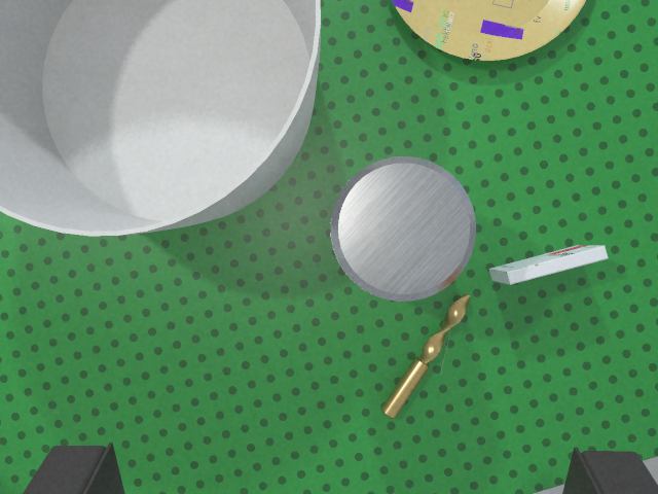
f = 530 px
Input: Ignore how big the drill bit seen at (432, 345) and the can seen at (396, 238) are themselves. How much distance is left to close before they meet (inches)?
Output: 1.1
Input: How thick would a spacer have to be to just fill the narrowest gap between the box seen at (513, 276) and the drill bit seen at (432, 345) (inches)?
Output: 0.8
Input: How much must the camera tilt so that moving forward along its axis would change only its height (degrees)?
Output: 2
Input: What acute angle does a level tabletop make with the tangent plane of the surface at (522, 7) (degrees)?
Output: 0
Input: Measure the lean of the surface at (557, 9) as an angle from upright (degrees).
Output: 66
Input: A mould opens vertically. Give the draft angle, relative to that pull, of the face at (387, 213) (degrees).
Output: 90
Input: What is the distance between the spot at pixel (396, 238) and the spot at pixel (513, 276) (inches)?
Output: 4.1
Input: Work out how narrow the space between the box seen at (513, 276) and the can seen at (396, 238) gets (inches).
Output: 1.5
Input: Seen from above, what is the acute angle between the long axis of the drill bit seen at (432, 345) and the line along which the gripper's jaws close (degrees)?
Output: 56
